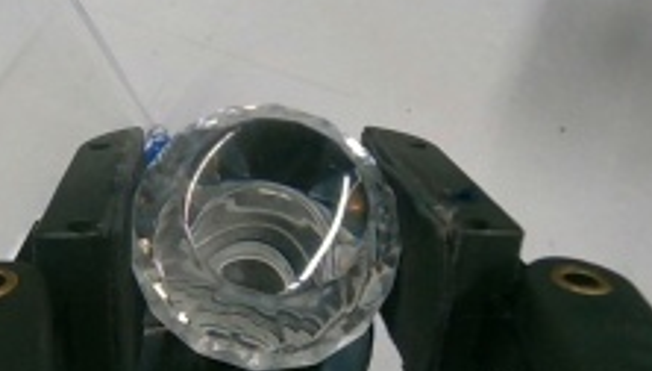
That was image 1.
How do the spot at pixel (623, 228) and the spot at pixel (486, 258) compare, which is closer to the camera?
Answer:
The spot at pixel (486, 258).
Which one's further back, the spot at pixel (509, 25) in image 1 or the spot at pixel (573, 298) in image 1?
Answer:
The spot at pixel (509, 25) in image 1.
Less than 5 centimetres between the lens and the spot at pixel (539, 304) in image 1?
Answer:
No.
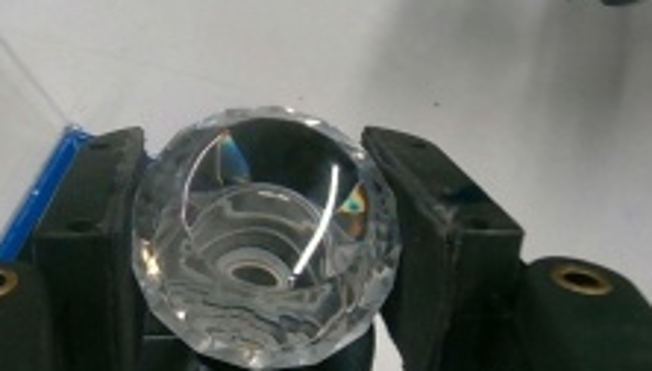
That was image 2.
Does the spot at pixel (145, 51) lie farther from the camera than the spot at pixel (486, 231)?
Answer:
Yes.
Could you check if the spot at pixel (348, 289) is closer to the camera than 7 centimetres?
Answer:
No.
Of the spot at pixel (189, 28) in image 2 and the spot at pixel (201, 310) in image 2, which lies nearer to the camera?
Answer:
The spot at pixel (201, 310) in image 2.
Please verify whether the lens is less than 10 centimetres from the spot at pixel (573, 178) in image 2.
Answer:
No.
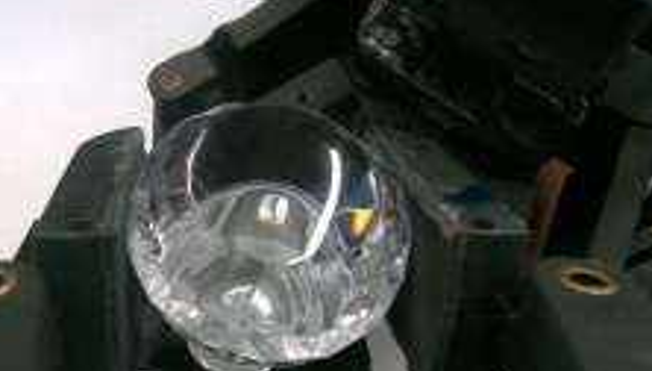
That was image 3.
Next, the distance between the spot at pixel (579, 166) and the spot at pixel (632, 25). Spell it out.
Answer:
Five centimetres.
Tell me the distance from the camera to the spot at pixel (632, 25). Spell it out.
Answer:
Eleven centimetres.
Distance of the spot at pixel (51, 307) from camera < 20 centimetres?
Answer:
Yes.
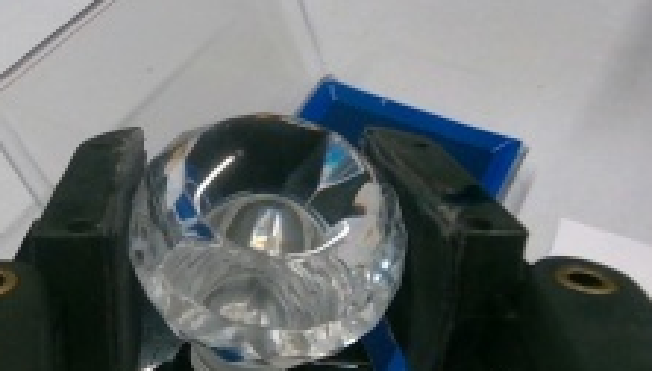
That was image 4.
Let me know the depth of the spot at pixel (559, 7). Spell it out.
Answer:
Thirty-five centimetres.
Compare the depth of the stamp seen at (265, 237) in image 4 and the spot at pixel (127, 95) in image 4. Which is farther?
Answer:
The spot at pixel (127, 95) in image 4.
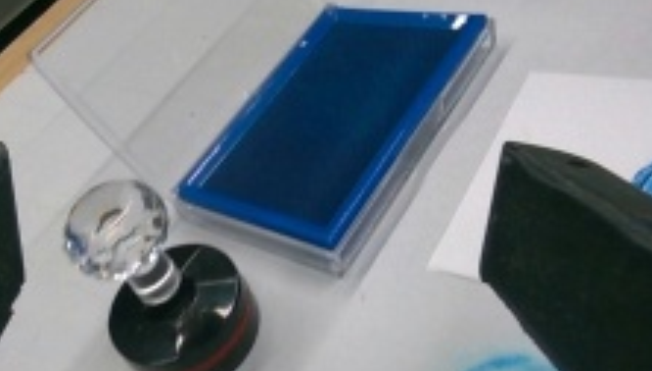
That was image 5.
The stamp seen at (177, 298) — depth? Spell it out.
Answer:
Twenty-two centimetres.
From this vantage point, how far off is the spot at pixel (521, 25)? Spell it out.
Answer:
Thirty-one centimetres.
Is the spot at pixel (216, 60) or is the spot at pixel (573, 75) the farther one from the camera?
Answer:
The spot at pixel (216, 60).
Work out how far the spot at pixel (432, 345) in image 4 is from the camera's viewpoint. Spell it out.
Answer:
Nine centimetres.
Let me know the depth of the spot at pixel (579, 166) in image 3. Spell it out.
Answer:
Fifteen centimetres.
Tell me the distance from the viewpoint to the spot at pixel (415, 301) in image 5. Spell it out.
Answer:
Twenty-two centimetres.
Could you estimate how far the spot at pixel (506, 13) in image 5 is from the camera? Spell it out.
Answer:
Thirty-two centimetres.
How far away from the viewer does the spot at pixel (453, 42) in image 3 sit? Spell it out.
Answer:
Fourteen centimetres.
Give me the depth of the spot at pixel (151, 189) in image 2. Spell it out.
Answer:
Nine centimetres.
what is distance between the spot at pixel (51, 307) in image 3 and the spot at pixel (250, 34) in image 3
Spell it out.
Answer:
Nine centimetres.
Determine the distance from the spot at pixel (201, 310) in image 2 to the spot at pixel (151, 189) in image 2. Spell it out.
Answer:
Two centimetres.
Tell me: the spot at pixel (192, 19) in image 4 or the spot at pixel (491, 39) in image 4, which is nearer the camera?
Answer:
The spot at pixel (192, 19) in image 4.
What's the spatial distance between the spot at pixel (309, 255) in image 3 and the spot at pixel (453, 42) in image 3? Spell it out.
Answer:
Seven centimetres.
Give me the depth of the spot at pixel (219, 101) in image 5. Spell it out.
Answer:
Thirty-four centimetres.
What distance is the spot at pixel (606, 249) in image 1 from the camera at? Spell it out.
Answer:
Twenty-four centimetres.
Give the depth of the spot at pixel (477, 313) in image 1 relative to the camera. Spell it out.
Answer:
Nine centimetres.
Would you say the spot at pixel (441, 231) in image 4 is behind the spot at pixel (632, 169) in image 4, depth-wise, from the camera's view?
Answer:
No.
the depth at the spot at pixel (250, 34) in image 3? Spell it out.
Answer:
Fourteen centimetres.
